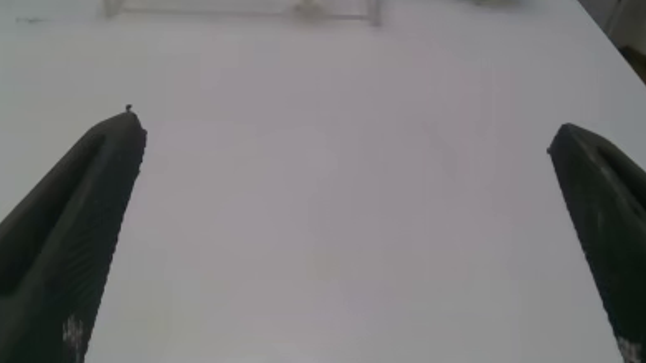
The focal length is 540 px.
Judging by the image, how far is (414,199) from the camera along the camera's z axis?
0.313m

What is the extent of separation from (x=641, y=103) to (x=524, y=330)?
0.235 metres

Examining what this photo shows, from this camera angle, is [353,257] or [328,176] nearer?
[353,257]

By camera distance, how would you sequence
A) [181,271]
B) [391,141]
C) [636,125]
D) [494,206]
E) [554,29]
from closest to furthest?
[181,271] < [494,206] < [391,141] < [636,125] < [554,29]

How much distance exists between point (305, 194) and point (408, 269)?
7.3 centimetres

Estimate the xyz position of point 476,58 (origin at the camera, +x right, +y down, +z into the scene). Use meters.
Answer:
(0.121, -0.098, 0.428)

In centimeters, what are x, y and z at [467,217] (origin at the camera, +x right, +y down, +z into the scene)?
(8.1, 2.0, 30.4)

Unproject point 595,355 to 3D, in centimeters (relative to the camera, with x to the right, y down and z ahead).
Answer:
(12.2, 7.8, 24.8)

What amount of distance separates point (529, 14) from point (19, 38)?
44.1 cm

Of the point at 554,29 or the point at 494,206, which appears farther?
the point at 554,29

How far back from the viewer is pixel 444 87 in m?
0.397

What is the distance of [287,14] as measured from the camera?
1.519 ft

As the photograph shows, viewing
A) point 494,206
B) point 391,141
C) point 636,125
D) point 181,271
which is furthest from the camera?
point 636,125

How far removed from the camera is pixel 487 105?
0.384 m

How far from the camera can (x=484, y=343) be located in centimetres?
24.8

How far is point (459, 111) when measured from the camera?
0.376m

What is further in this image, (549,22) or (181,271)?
(549,22)

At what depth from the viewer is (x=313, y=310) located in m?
0.255

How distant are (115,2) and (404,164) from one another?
0.974ft

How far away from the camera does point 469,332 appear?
9.94 inches

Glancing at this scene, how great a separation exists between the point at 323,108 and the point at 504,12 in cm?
22.6

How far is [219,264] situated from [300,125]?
12.3 centimetres

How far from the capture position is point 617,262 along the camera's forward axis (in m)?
0.098
